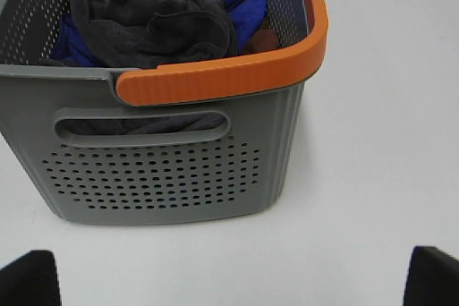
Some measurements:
How far would the fingers have to move in a straight line to touch the grey perforated basket at (163, 165)?
A. 232 millimetres
B. 1088 millimetres
C. 503 millimetres
Answer: A. 232 millimetres
Estimate the distance from the fingertips to the towel at (154, 19).
A. 225 millimetres
B. 410 millimetres
C. 124 millimetres
Answer: B. 410 millimetres
